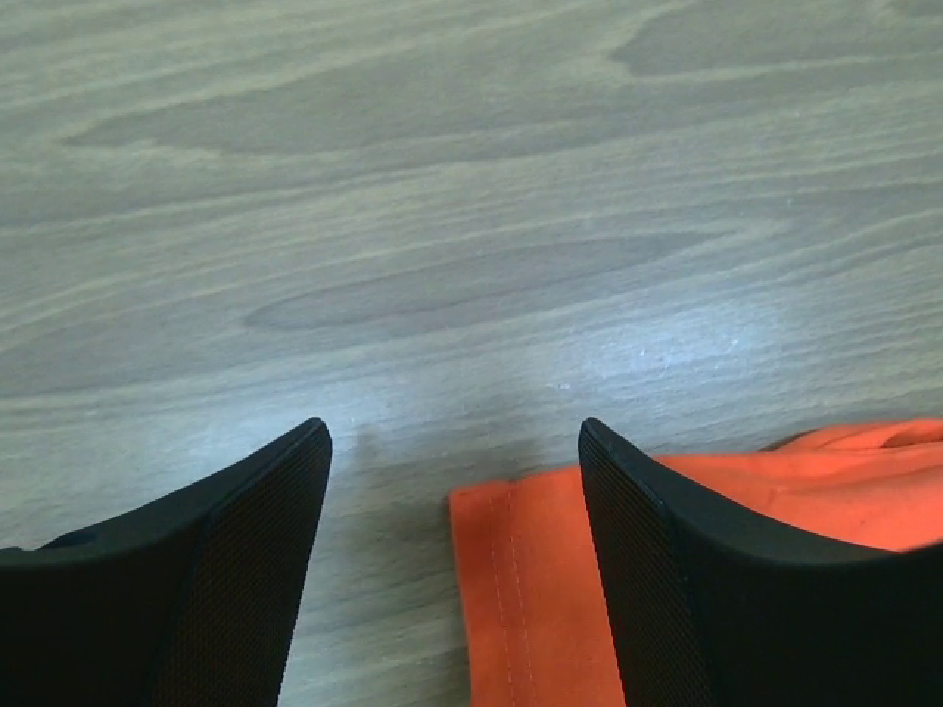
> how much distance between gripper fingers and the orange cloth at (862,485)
Approximately 127 mm
